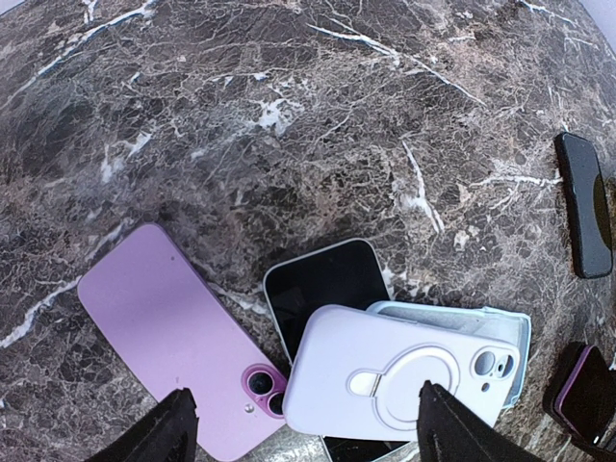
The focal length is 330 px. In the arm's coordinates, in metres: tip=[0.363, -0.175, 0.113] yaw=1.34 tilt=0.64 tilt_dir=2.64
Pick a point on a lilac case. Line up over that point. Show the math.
Lilac case: pixel (144, 295)
Going straight down, the gripper lands at: (275, 354)
Gap right in the picture ~ -0.077 m
Gap up in the picture ~ 0.033 m
Picture right, in the arm's axes = (cos(yaw), sin(yaw)) = (cos(1.34), sin(1.34)) = (0.229, 0.973)
Picture up, in the arm's axes = (-sin(yaw), cos(yaw)) = (-0.973, 0.229)
Move = gap right * picture right + gap up * picture up = -0.077 * (0.229, 0.973) + 0.033 * (-0.973, 0.229) = (-0.050, -0.067) m
Target = tip + move = (0.363, -0.175) + (-0.050, -0.067) = (0.313, -0.242) m
Distance to move = sqrt((-0.050)**2 + (-0.067)**2) = 0.084 m
Lined up already (within 0.02 m)? 0.084 >= 0.02, so no
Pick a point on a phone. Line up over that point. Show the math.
Phone: pixel (364, 365)
Going straight down, the gripper lands at: (275, 354)
Gap right in the picture ~ 0.044 m
Gap up in the picture ~ -0.003 m
Picture right, in the arm's axes = (cos(yaw), sin(yaw)) = (cos(1.34), sin(1.34)) = (0.229, 0.973)
Picture up, in the arm's axes = (-sin(yaw), cos(yaw)) = (-0.973, 0.229)
Move = gap right * picture right + gap up * picture up = 0.044 * (0.229, 0.973) + (-0.003) * (-0.973, 0.229) = (0.013, 0.042) m
Target = tip + move = (0.363, -0.175) + (0.013, 0.042) = (0.376, -0.133) m
Distance to move = sqrt(0.013**2 + 0.042**2) = 0.044 m
Lined up already (within 0.02 m)? 0.044 >= 0.02, so no
